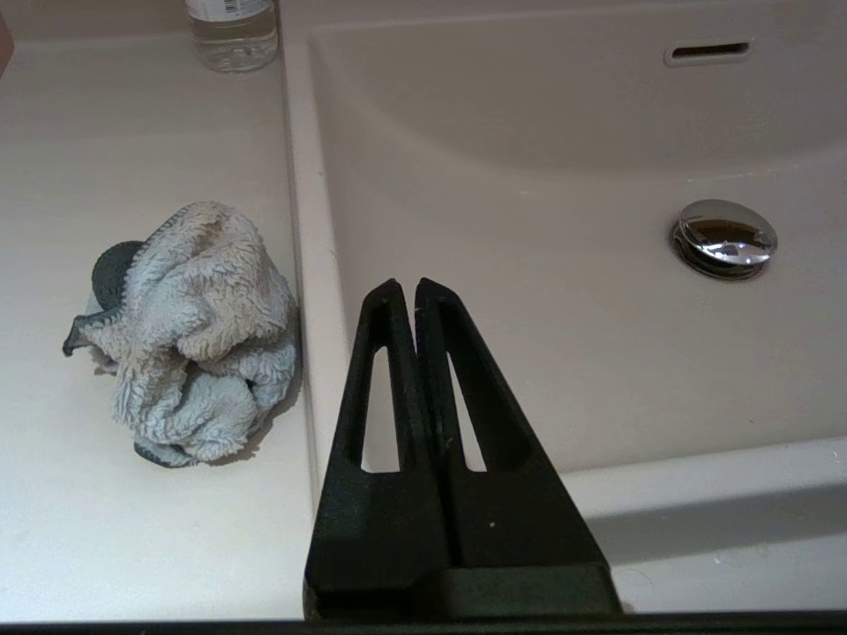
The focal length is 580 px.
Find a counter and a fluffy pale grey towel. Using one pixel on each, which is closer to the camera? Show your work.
Counter: at (57, 175), depth ≈ 39.9 cm
Fluffy pale grey towel: at (194, 330), depth ≈ 21.1 cm
Depths: 21.1 < 39.9
Closer: fluffy pale grey towel
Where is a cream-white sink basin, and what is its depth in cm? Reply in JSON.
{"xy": [587, 175], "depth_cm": 42.0}
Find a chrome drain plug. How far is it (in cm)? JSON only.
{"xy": [723, 236], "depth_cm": 35.9}
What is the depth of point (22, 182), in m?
0.395
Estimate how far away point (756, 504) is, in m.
0.184
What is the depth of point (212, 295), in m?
0.218
